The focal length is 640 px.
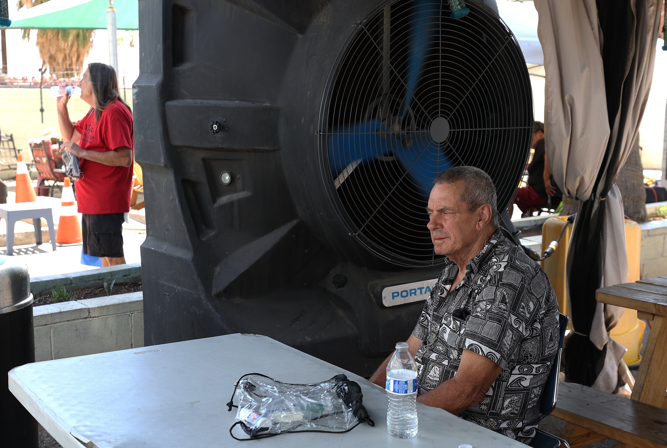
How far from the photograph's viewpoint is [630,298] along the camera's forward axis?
9.79ft

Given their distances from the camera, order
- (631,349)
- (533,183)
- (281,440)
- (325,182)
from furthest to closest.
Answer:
(533,183)
(631,349)
(325,182)
(281,440)

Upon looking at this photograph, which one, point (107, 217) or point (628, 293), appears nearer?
point (628, 293)

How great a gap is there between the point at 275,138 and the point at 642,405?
208 centimetres

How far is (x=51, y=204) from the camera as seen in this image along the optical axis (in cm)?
766

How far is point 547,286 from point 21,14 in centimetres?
959

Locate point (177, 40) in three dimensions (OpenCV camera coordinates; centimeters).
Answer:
(-77, -90, 317)

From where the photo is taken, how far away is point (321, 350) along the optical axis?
3.20 m

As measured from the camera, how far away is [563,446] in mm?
2225

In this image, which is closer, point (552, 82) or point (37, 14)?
point (552, 82)

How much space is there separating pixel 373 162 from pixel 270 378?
1447 millimetres

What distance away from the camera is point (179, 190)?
317 centimetres

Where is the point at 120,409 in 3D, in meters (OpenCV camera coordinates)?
(-0.57, 0.50, 1.73)

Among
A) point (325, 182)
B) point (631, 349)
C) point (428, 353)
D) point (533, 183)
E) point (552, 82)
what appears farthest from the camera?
point (533, 183)

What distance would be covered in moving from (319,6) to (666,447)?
93.5 inches

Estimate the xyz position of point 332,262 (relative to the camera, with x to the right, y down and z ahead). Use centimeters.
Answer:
(-1, 20, 332)

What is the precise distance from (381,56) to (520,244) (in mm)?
1504

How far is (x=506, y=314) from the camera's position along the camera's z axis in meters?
1.99

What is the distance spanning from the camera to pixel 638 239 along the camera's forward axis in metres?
4.50

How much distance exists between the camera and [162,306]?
11.2 ft

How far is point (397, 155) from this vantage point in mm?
3113

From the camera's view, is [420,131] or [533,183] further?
[533,183]

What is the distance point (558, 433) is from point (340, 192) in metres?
1.76
